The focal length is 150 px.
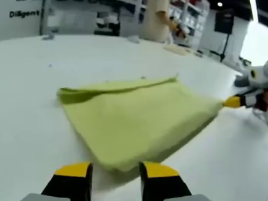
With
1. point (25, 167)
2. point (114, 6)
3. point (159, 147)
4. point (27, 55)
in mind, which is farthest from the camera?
point (114, 6)

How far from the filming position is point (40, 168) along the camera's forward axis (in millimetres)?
126

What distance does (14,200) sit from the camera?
81mm

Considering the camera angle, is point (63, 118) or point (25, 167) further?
point (63, 118)

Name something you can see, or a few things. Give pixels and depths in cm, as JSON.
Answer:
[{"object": "folded yellow garment", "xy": [134, 119], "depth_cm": 22.5}, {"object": "person", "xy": [158, 6], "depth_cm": 127.0}]

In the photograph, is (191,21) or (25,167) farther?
(191,21)

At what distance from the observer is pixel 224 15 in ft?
5.135

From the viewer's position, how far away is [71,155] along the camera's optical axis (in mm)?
156

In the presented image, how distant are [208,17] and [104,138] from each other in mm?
5516

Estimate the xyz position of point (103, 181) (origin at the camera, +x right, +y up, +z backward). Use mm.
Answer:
(-31, -88, -139)

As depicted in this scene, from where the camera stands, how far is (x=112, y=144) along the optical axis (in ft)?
0.551

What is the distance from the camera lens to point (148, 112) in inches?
9.99

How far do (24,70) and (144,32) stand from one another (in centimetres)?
141.9

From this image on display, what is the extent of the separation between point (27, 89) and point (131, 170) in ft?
0.829

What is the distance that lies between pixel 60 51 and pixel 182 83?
466 millimetres

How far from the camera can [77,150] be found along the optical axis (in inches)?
6.50

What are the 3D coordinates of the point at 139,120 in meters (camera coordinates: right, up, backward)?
(0.009, -0.032, -0.225)

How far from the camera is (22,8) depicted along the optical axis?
1474 mm
